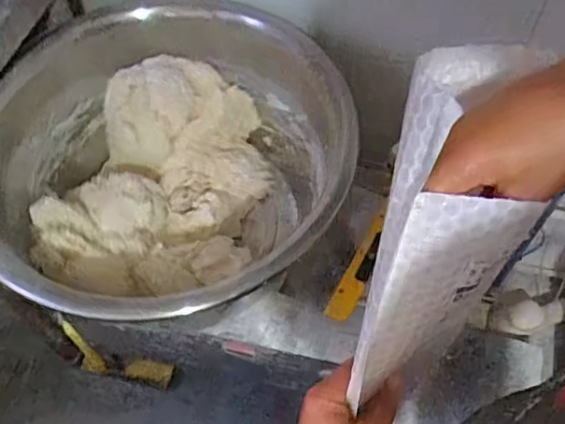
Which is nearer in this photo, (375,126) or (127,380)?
(375,126)

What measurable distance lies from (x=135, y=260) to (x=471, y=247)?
65.0 cm

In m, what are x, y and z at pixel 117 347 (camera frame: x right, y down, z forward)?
(-0.355, 0.292, 1.233)

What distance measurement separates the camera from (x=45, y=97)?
95.7cm

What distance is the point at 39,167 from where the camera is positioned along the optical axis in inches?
40.01

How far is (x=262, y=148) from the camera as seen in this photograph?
1.13 metres

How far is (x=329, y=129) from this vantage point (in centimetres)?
97.5

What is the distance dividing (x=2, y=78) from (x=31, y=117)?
90mm

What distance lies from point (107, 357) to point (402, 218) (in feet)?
3.63

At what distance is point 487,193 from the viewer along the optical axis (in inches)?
11.35

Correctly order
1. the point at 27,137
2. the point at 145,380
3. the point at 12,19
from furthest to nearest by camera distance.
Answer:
1. the point at 145,380
2. the point at 27,137
3. the point at 12,19

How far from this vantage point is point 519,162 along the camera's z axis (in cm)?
28.2

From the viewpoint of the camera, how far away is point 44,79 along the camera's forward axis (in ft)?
3.09

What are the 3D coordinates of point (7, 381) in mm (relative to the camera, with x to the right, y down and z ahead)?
(-611, 377, 1278)

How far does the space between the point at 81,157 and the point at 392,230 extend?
876mm

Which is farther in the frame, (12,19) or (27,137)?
(27,137)

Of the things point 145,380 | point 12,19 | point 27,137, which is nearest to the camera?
point 12,19

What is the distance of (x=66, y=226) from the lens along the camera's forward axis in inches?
33.96

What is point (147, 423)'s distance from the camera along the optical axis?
50.57 inches

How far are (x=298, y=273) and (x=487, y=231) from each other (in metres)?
0.66

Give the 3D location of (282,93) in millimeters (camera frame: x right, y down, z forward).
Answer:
(0, -207, 1007)

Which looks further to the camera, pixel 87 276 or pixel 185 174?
pixel 185 174

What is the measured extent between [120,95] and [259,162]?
0.964ft
